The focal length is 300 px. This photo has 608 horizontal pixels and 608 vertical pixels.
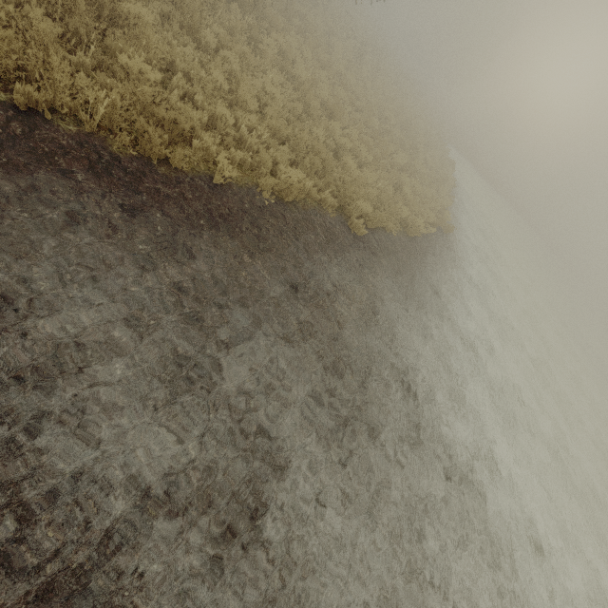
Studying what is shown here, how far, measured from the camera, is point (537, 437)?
10.8 meters

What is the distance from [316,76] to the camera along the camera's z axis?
474 inches

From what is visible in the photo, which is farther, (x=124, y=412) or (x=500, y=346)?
(x=500, y=346)

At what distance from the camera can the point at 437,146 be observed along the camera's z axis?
78.4 ft

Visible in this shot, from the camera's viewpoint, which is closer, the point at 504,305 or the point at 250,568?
the point at 250,568

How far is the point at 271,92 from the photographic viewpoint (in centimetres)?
848

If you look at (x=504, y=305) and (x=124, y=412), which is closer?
(x=124, y=412)

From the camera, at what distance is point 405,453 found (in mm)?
5863

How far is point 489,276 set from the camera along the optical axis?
17219 mm

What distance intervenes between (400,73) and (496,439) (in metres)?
33.3

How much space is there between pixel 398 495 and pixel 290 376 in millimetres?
2851

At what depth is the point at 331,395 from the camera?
531 cm

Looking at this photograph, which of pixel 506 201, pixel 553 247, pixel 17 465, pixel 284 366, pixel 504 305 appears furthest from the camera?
pixel 553 247

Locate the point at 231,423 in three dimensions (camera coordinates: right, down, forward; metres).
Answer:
(-0.95, 1.56, 3.99)

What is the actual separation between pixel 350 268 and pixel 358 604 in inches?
240

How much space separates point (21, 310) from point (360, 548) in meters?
5.22

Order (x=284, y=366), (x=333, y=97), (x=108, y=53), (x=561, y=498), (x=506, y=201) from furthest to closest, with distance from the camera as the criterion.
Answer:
(x=506, y=201), (x=333, y=97), (x=561, y=498), (x=108, y=53), (x=284, y=366)

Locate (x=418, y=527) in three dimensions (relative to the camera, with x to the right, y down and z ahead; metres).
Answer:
(1.97, 3.85, 5.23)

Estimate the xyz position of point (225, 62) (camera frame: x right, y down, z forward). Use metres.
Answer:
(-2.03, -6.25, 7.86)

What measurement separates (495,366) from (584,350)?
24.9 meters

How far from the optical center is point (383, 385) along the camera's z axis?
639 centimetres

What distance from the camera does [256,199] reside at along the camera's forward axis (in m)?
6.48
